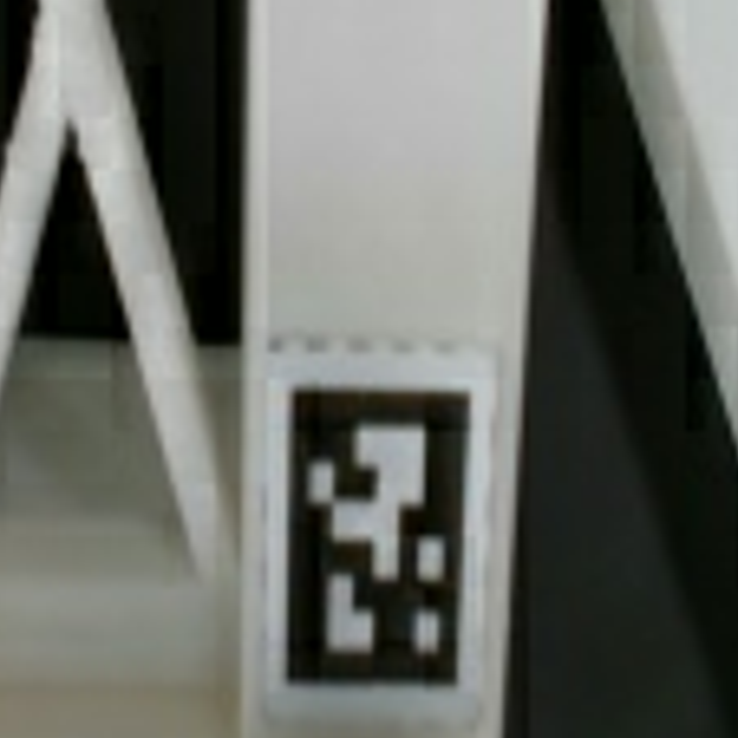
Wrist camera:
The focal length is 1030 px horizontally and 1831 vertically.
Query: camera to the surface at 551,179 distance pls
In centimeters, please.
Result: Estimated at 21.6 centimeters.
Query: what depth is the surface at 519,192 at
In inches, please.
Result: Approximately 4.4 inches.
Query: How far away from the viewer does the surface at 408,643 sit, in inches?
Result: The camera is 4.7 inches from the surface at 408,643.
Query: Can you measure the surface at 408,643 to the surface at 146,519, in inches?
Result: Just about 1.4 inches.
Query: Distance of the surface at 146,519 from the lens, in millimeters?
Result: The depth is 129 millimeters.
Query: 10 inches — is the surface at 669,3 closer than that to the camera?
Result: Yes
